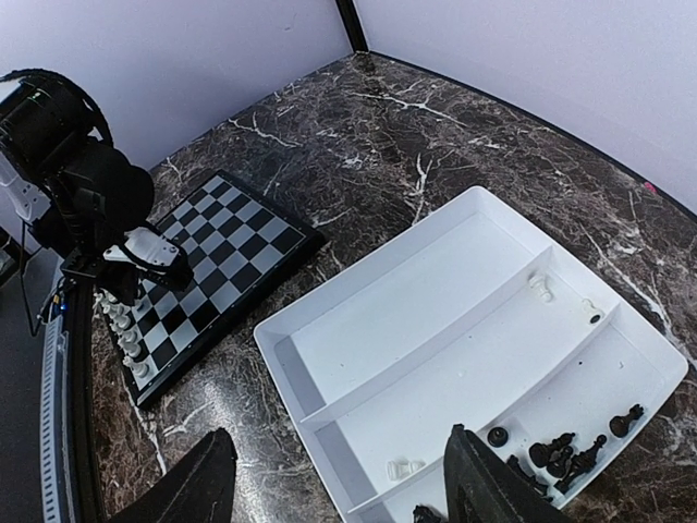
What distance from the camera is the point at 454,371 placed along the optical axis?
0.934ft

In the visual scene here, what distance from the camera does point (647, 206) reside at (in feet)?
1.010

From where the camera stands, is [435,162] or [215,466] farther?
[435,162]

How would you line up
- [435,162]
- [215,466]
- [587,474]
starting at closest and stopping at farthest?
[215,466], [587,474], [435,162]

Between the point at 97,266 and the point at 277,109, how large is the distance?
500 mm

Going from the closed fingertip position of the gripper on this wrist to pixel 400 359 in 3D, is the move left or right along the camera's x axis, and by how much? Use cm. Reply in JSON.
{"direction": "right", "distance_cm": 4.8}

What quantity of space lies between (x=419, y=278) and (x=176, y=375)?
10.69 inches

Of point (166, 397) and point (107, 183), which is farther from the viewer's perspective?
point (166, 397)

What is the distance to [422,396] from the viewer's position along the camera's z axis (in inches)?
11.05

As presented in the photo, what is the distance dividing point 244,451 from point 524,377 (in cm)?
24.6

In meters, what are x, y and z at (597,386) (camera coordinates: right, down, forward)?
(0.202, 0.097, 0.232)

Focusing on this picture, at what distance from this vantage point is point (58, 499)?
298 millimetres

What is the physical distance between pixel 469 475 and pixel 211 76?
33.85 inches

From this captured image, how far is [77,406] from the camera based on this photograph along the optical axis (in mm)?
386

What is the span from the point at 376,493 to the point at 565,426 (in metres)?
0.151

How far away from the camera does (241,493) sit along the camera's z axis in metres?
0.272

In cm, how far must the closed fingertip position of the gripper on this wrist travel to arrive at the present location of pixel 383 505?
19.2

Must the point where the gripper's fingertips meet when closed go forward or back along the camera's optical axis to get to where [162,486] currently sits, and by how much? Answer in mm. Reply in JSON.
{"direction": "back", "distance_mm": 30}

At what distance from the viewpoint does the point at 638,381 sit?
0.218 m

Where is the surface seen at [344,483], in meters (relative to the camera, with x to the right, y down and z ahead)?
(0.005, 0.171, 0.254)

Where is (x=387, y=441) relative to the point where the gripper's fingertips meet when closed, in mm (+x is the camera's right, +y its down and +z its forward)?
(37, 87, 172)

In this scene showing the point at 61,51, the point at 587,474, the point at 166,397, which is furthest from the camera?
the point at 61,51

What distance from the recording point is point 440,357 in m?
0.295

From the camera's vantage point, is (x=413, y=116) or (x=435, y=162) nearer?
(x=435, y=162)

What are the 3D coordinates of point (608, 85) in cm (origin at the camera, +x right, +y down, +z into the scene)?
(32.2, -21.1, 33.0)

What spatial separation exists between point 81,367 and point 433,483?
477 mm

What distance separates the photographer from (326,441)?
0.280m
